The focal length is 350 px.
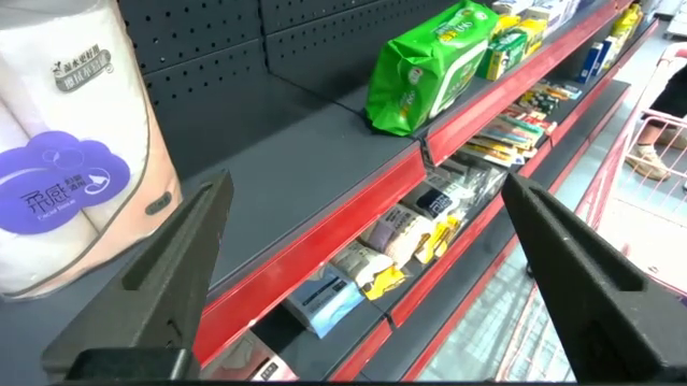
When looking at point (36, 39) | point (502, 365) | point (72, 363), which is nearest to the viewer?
point (72, 363)

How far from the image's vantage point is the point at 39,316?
0.28m

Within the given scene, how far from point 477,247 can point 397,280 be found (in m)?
0.65

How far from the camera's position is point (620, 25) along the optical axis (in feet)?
4.59

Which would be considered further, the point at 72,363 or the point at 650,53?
the point at 650,53

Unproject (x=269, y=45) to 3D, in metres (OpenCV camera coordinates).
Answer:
(-0.122, -0.241, 0.578)

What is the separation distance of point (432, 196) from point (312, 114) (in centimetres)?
44.0

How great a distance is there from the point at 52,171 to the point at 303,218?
19.5 centimetres

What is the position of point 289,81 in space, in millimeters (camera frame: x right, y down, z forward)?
(-87, -179, 567)

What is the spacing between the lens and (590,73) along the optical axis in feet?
4.76

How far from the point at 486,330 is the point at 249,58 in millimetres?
1151

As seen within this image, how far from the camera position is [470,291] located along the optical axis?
1.18 m

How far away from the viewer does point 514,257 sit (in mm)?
1434

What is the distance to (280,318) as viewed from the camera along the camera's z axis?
716mm

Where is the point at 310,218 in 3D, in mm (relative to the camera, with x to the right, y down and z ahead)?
(-32, 25, 338)

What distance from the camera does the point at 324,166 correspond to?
39.7 centimetres

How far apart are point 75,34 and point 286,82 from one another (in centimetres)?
36.6

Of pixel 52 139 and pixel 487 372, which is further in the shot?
pixel 487 372

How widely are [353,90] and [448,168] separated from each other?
52.0 centimetres

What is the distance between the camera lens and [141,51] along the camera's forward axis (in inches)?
17.69

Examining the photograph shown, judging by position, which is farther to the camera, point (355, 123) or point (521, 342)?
point (521, 342)

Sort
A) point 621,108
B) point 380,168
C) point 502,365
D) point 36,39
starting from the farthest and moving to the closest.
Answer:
point 621,108, point 502,365, point 380,168, point 36,39

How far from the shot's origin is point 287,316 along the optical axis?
720 millimetres
